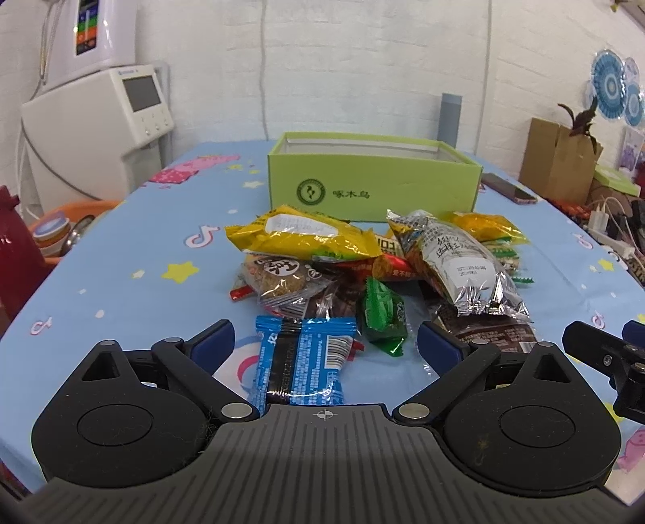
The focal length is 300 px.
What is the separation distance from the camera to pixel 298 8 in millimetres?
622

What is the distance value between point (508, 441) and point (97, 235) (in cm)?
49.4

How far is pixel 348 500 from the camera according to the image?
0.122 feet

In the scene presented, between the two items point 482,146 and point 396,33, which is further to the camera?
point 482,146

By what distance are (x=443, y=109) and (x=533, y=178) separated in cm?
42.3

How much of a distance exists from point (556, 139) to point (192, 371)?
1.05 metres

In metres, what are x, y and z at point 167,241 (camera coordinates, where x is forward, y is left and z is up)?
(0.345, 0.205, 0.015)

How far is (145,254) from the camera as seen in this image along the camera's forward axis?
31.7 cm

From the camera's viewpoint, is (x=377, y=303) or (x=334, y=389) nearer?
(x=334, y=389)

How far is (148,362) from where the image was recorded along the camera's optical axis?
3.18 inches

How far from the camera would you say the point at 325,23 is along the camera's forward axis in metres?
0.65

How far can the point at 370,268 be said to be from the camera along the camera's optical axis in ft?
0.80

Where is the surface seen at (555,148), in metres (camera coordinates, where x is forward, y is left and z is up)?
(0.706, -0.713, 0.328)

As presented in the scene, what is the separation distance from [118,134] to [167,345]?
72.4 centimetres

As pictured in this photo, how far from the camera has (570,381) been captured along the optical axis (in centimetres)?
6.1

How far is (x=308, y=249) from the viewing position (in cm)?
22.0

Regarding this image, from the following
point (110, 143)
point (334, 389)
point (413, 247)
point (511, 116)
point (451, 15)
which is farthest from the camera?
point (511, 116)

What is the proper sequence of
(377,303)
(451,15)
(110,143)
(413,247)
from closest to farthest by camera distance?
(377,303), (413,247), (110,143), (451,15)

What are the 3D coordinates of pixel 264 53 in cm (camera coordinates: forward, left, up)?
(69.1, 17.9, 55.7)

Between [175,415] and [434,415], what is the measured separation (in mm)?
59

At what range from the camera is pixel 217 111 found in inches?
30.42

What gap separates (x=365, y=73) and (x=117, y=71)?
2.176 ft

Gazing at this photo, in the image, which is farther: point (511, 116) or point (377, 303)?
point (511, 116)
